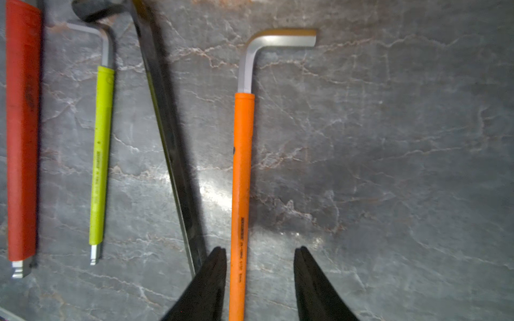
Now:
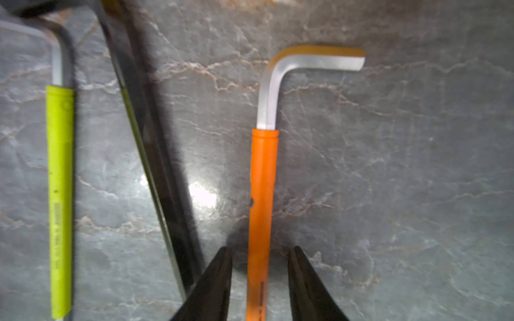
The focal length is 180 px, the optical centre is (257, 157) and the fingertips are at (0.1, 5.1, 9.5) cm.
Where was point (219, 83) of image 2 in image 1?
[213, 62]
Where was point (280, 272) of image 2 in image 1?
[260, 217]
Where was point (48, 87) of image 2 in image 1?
[99, 67]
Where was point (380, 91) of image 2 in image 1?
[335, 64]
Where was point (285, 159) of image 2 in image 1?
[262, 120]
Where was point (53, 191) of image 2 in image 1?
[97, 143]
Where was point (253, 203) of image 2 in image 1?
[235, 151]
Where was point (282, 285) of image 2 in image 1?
[262, 229]
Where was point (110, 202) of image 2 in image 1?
[134, 155]
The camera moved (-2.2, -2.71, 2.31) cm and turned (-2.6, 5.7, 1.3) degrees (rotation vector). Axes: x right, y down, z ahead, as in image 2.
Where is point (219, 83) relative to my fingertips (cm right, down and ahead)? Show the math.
In image 1: (213, 62)
Lens distortion: small, but non-square pixels can throw off triangulation
Depth ≈ 8.1 cm
Right of the camera ≈ -1.7 cm
Down from the camera ≈ -3.1 cm
Offset = (right, down, depth) − fingertips = (-1.7, -3.1, 8.1) − (0.1, 5.1, 9.5) = (-1.8, -8.2, -1.4) cm
If I closed now, would that point be between the fingertips? no
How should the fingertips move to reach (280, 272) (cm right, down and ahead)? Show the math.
In image 1: (260, 217)
Lens distortion: small
Corrected for the turn = (260, 217) rotated by (2.6, -5.7, -1.3) degrees = (243, 208)
Disparity in y = 208 − 272 = -64 px
Pixels from centre = 208 − 157 = 51 px
Depth = (focal length × move down − pixels from centre × move ahead) ÷ disparity = (180 × (-2.71) − 51 × 2.31) ÷ (-64) = (-487.8 − 117.81) ÷ (-64) = -605.61 ÷ (-64) = 9.5 cm
Right of the camera ≈ 1.2 cm
Down from the camera ≈ 5.7 cm
Offset = (right, down, depth) − fingertips = (1.2, 5.7, 9.5) − (0.1, 5.1, 9.5) = (1.1, 0.6, 0.0) cm
If I closed now, would that point be between the fingertips? yes
